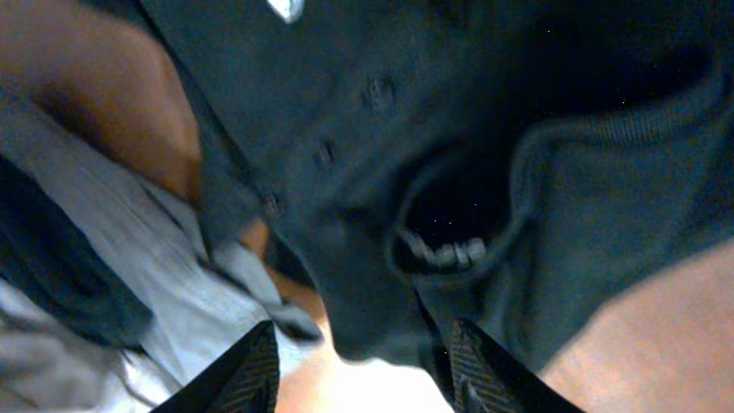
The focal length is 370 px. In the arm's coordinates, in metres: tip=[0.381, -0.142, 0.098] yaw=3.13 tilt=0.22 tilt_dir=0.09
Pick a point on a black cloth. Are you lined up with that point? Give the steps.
Black cloth: pixel (365, 103)
Spot straight below the gripper: (407, 194)
Offset right in the picture ≈ -0.018 m
Offset up in the picture ≈ 0.043 m
Picture right, in the arm's axes = (cos(yaw), sin(yaw)) = (cos(3.13), sin(3.13)) = (-1.000, 0.012)
Picture up, in the arm's axes = (-sin(yaw), cos(yaw)) = (-0.012, -1.000)
Move = offset right * picture right + offset up * picture up = -0.018 * (-1.000, 0.012) + 0.043 * (-0.012, -1.000) = (0.017, -0.043) m
Target = tip + move = (0.381, -0.142) + (0.017, -0.043) = (0.398, -0.185) m
Length of the move = sqrt(0.017^2 + (-0.043)^2) = 0.046 m
Lined up (within 0.02 m)? 0.046 >= 0.02, so no
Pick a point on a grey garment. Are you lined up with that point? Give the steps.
Grey garment: pixel (135, 223)
Spot straight below the gripper: (407, 194)
Offset right in the picture ≈ -0.137 m
Offset up in the picture ≈ -0.023 m
Picture right, in the arm's axes = (cos(yaw), sin(yaw)) = (cos(3.13), sin(3.13)) = (-1.000, 0.012)
Picture up, in the arm's axes = (-sin(yaw), cos(yaw)) = (-0.012, -1.000)
Move = offset right * picture right + offset up * picture up = -0.137 * (-1.000, 0.012) + (-0.023) * (-0.012, -1.000) = (0.137, 0.021) m
Target = tip + move = (0.381, -0.142) + (0.137, 0.021) = (0.518, -0.121) m
Length of the move = sqrt(0.137^2 + 0.021^2) = 0.139 m
Lined up (within 0.02 m)? 0.139 >= 0.02, so no
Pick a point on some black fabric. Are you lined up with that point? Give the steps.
Black fabric: pixel (52, 265)
Spot straight below the gripper: (407, 194)
Offset right in the picture ≈ -0.167 m
Offset up in the picture ≈ -0.037 m
Picture right, in the arm's axes = (cos(yaw), sin(yaw)) = (cos(3.13), sin(3.13)) = (-1.000, 0.012)
Picture up, in the arm's axes = (-sin(yaw), cos(yaw)) = (-0.012, -1.000)
Move = offset right * picture right + offset up * picture up = -0.167 * (-1.000, 0.012) + (-0.037) * (-0.012, -1.000) = (0.167, 0.035) m
Target = tip + move = (0.381, -0.142) + (0.167, 0.035) = (0.548, -0.107) m
Length of the move = sqrt(0.167^2 + 0.035^2) = 0.171 m
Lined up (within 0.02 m)? 0.171 >= 0.02, so no
